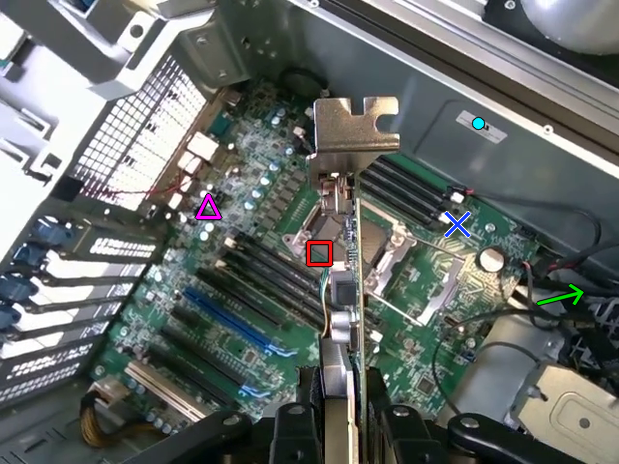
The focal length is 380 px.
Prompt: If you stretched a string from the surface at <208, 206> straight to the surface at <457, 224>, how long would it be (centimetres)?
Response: About 22.5 centimeters

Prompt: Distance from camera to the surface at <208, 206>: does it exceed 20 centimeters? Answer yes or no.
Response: Yes

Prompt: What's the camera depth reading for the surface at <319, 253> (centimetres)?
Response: About 33.9 centimeters

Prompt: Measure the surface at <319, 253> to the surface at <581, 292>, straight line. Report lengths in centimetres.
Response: About 22.7 centimeters

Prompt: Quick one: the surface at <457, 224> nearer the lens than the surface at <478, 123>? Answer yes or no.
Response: No

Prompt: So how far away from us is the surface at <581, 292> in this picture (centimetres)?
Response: About 32.4 centimeters

